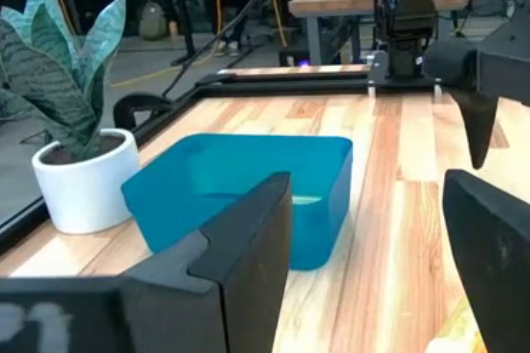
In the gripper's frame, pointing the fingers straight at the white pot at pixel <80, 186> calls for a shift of 24.8 centimetres to the left and 16.0 centimetres down.
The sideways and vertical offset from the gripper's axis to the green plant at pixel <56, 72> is 24.4 centimetres to the left and 4.6 centimetres down.
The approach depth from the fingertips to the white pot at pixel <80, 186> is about 28.9 centimetres.
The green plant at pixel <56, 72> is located 37.5 centimetres from the end effector's fingertips.
